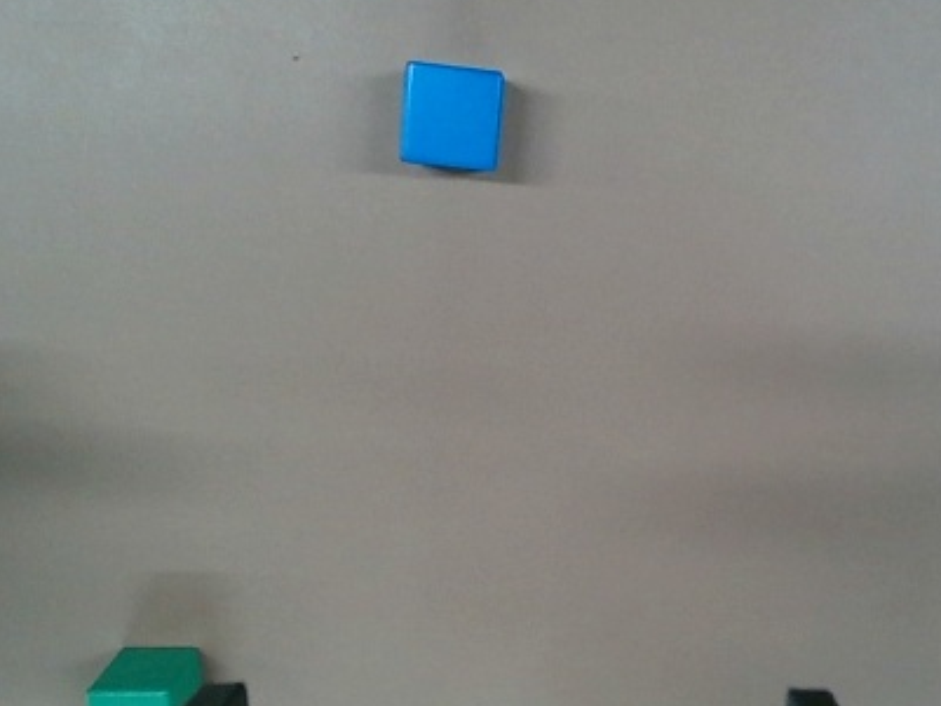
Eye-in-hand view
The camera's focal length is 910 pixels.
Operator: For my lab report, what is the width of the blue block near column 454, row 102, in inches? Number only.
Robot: 1.9
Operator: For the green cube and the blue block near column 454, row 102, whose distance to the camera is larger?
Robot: green cube
